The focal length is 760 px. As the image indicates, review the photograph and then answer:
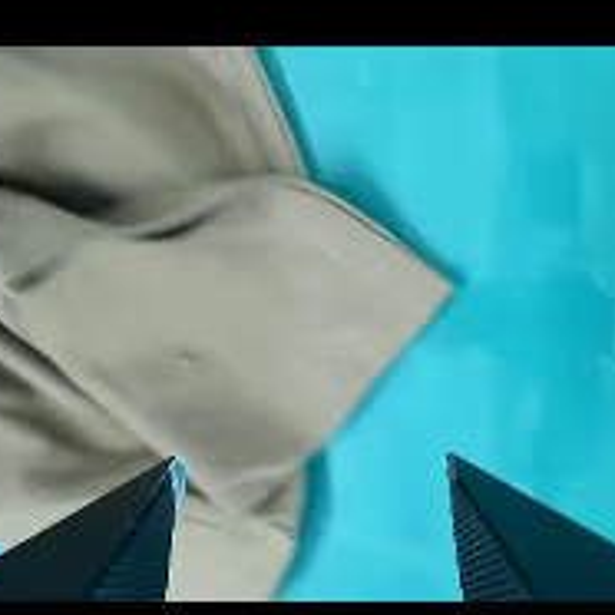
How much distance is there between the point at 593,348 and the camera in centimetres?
29.3

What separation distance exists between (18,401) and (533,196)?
244 millimetres

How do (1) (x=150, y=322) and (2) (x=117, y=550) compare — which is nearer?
(2) (x=117, y=550)

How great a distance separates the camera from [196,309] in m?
0.322

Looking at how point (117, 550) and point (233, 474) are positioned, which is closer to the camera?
point (117, 550)

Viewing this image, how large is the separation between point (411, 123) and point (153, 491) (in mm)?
198

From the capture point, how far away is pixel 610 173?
28.3cm

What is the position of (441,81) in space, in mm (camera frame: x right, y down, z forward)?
(49, -83, 290)

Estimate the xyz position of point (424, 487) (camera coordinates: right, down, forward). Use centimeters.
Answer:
(4.9, 7.5, 31.5)

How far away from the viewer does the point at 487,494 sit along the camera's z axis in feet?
0.499

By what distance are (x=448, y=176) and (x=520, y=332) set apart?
0.217ft

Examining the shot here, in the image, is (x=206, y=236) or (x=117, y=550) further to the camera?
(x=206, y=236)

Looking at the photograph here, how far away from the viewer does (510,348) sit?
0.300m

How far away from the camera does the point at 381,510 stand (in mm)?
321

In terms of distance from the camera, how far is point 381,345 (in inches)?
12.09

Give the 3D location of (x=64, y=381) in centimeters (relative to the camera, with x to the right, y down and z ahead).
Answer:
(-11.2, 3.4, 34.3)

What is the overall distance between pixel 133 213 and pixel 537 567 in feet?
0.765

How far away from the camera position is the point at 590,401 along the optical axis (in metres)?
0.296

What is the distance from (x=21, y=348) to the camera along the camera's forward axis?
0.346m

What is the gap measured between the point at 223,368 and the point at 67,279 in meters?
0.079

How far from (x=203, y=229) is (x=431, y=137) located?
9.7 centimetres
